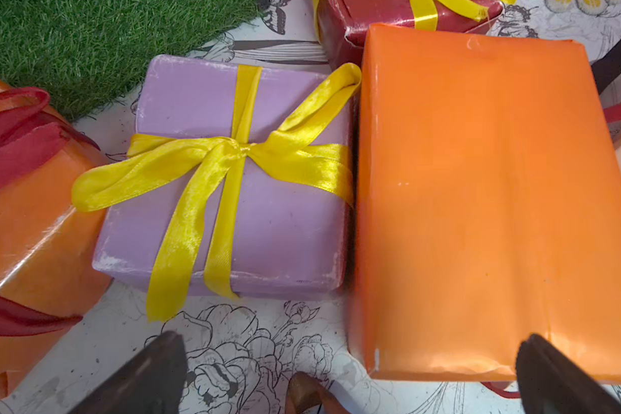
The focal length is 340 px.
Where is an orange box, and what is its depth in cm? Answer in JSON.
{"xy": [498, 245], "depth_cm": 16.1}
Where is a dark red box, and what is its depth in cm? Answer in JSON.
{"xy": [370, 1], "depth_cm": 25.7}
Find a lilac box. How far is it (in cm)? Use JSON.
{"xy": [293, 220], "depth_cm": 19.0}
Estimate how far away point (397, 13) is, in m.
0.25
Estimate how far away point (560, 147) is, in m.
0.18
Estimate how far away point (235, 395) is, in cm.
22.2
